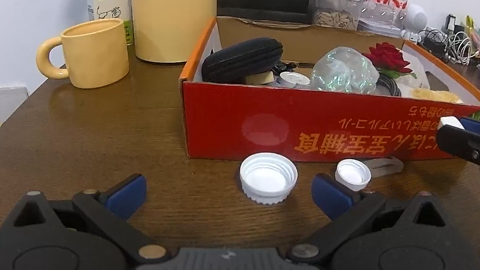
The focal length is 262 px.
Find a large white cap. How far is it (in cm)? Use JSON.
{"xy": [268, 181], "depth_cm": 17.4}
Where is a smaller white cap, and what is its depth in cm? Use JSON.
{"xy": [353, 174], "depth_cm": 18.7}
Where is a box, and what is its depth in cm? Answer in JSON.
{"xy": [301, 136], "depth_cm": 19.4}
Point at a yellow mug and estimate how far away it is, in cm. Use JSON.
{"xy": [97, 52], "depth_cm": 29.9}
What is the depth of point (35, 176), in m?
0.179
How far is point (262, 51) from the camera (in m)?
0.224
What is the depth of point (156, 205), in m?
0.171
